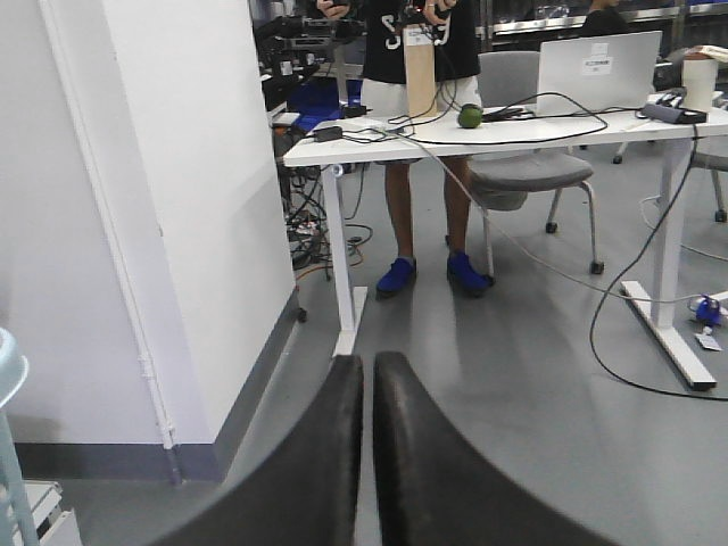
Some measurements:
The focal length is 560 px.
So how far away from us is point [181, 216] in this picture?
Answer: 126.2 cm
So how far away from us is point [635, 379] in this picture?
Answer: 165.7 cm
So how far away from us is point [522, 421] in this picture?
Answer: 154.2 cm
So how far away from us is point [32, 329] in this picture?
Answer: 134.5 cm
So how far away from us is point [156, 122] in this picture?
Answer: 116.9 cm
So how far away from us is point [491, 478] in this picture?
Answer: 6.1 cm
